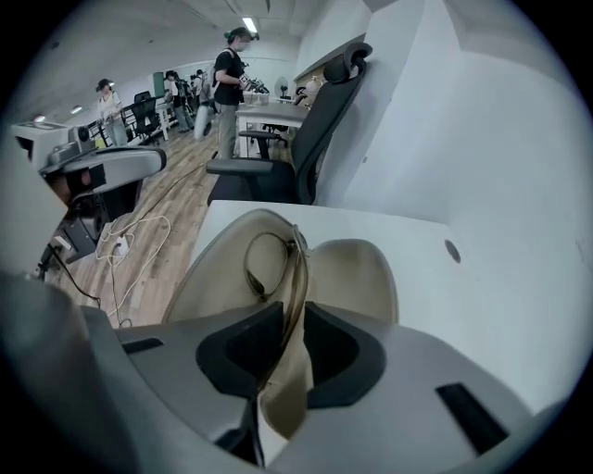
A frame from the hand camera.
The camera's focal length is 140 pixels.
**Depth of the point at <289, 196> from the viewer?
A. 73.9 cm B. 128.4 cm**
A.

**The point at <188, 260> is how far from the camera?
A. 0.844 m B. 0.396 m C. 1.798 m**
A.

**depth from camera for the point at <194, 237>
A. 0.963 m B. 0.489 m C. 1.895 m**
A.

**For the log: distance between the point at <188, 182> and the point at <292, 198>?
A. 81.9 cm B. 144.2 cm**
B.

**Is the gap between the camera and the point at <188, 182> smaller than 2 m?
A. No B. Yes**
B.

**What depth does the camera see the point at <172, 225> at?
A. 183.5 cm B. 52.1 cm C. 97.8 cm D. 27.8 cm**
C.

